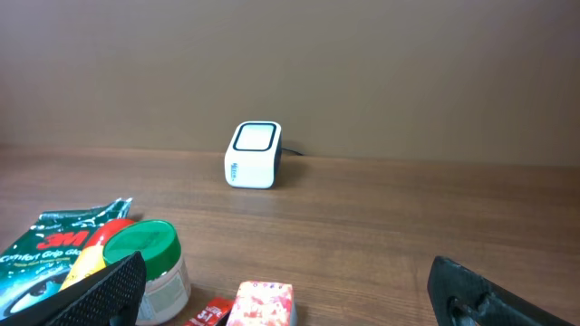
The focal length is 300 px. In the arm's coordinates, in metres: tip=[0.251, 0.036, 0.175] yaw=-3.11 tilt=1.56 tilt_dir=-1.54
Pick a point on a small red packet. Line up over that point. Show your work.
Small red packet: at (218, 308)
Going straight down, the gripper lands: below the image
Offset right in the image: about -0.073 m
Offset up in the image: about 0.127 m
Image right, in the arm's axes = (cos(yaw), sin(yaw)) = (cos(-3.11), sin(-3.11)) = (-1.000, -0.032)
Image up, in the arm's axes = (-sin(yaw), cos(yaw)) = (0.032, -1.000)
Move = offset right * image right + offset up * image up = -0.073 * (-1.000, -0.032) + 0.127 * (0.032, -1.000) = (0.077, -0.125) m
New position = tip + move = (0.251, 0.036) + (0.077, -0.125) = (0.328, -0.089) m
Length of the move = sqrt(0.077^2 + (-0.125)^2) = 0.147 m
Lined up to begin with (within 0.02 m)? 0.147 >= 0.02, so no
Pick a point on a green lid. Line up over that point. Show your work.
Green lid: at (148, 236)
Going straight down, the gripper lands: below the image
Offset right in the image: about -0.137 m
Offset up in the image: about 0.152 m
Image right, in the arm's axes = (cos(yaw), sin(yaw)) = (cos(-3.11), sin(-3.11)) = (-1.000, -0.032)
Image up, in the arm's axes = (-sin(yaw), cos(yaw)) = (0.032, -1.000)
Move = offset right * image right + offset up * image up = -0.137 * (-1.000, -0.032) + 0.152 * (0.032, -1.000) = (0.142, -0.148) m
New position = tip + move = (0.251, 0.036) + (0.142, -0.148) = (0.393, -0.112) m
Length of the move = sqrt(0.142^2 + (-0.148)^2) = 0.205 m
Lined up to begin with (within 0.02 m)? 0.205 >= 0.02, so no
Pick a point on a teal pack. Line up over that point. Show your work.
Teal pack: at (37, 261)
Going straight down, the gripper lands: below the image
Offset right in the image: about -0.310 m
Offset up in the image: about 0.197 m
Image right, in the arm's axes = (cos(yaw), sin(yaw)) = (cos(-3.11), sin(-3.11)) = (-1.000, -0.032)
Image up, in the arm's axes = (-sin(yaw), cos(yaw)) = (0.032, -1.000)
Move = offset right * image right + offset up * image up = -0.310 * (-1.000, -0.032) + 0.197 * (0.032, -1.000) = (0.316, -0.187) m
New position = tip + move = (0.251, 0.036) + (0.316, -0.187) = (0.567, -0.151) m
Length of the move = sqrt(0.316^2 + (-0.187)^2) = 0.367 m
Lined up to begin with (within 0.02 m)? 0.367 >= 0.02, so no
